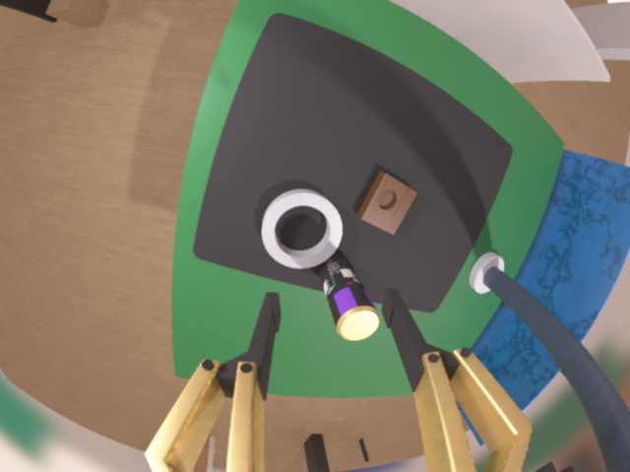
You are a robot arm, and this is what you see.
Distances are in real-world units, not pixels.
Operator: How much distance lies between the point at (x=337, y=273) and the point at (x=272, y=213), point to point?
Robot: 0.118 m
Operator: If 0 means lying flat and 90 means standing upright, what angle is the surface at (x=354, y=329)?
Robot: 0°
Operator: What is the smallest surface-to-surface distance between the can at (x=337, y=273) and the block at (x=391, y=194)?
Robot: 0.067 m
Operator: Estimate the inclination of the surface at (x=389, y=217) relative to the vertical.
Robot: 90°
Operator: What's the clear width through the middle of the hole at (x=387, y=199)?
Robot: 0.030 m
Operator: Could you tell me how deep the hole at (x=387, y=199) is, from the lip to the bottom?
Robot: 0.008 m
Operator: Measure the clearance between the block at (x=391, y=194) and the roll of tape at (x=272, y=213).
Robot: 0.029 m
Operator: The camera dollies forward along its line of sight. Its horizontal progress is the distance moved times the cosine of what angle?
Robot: 66°
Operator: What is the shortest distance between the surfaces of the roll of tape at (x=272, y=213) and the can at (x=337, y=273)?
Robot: 0.011 m
